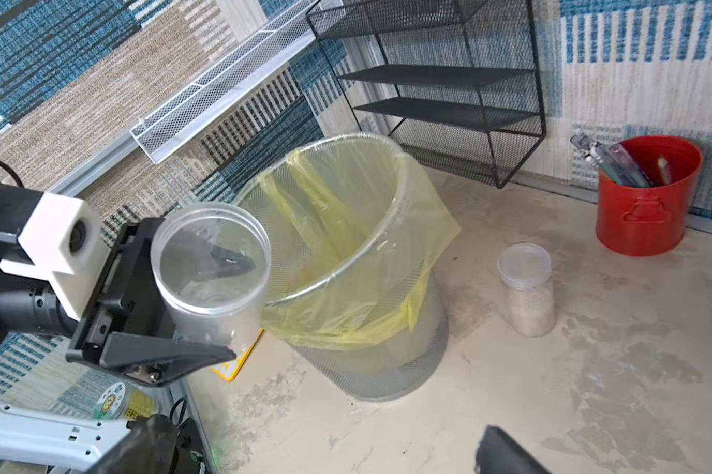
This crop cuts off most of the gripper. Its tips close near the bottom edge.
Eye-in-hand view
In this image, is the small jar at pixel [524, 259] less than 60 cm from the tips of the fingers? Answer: Yes
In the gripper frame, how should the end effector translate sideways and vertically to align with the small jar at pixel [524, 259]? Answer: Right 24.5 cm; down 10.7 cm
